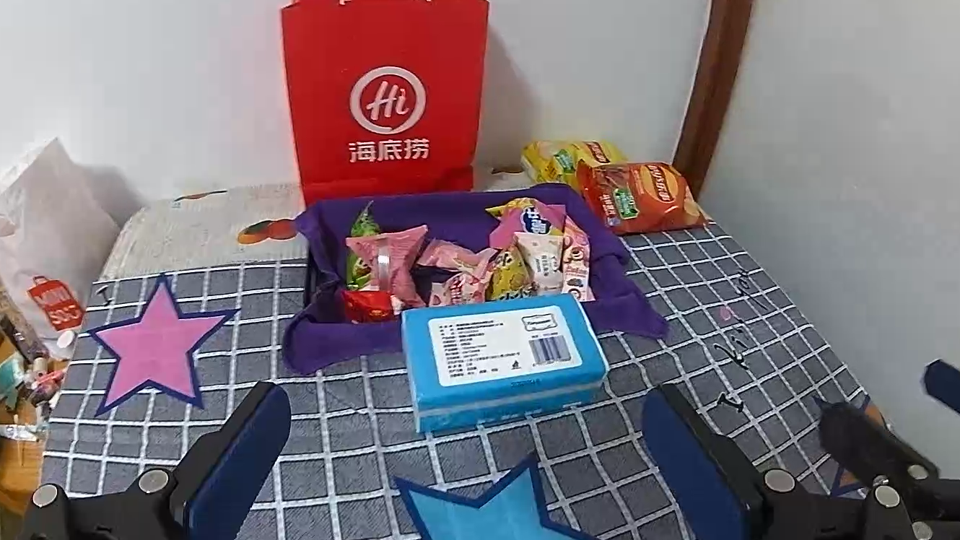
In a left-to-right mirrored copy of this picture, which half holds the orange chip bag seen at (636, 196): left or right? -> Left.
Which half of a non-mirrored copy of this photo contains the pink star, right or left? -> Left.
